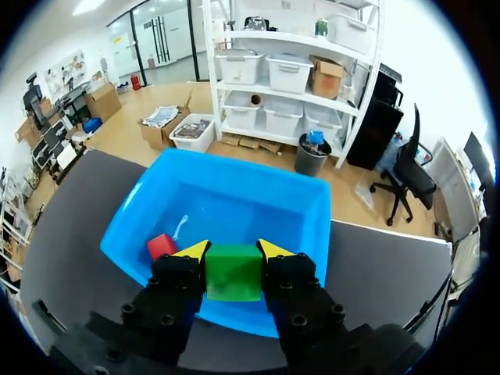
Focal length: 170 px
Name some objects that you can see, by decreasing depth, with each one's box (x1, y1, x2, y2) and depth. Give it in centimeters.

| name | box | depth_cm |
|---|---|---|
| red fire extinguisher | [130, 74, 141, 91] | 266.4 |
| cardboard box | [138, 93, 191, 150] | 133.0 |
| white plastic storage box | [169, 113, 216, 152] | 132.0 |
| white storage shelf | [221, 111, 342, 157] | 131.3 |
| white plastic storage box | [223, 91, 260, 129] | 122.4 |
| white plastic storage box | [264, 96, 304, 137] | 112.1 |
| white plastic storage box | [305, 103, 342, 145] | 111.3 |
| black trash can | [295, 134, 332, 177] | 108.4 |
| white storage shelf | [216, 77, 359, 116] | 97.2 |
| white plastic storage box | [216, 49, 264, 84] | 90.6 |
| white plastic storage box | [266, 54, 313, 94] | 82.0 |
| cardboard box | [311, 56, 344, 99] | 77.6 |
| blue plastic bin | [101, 148, 331, 338] | 24.0 |
| red cube | [147, 234, 178, 261] | 17.1 |

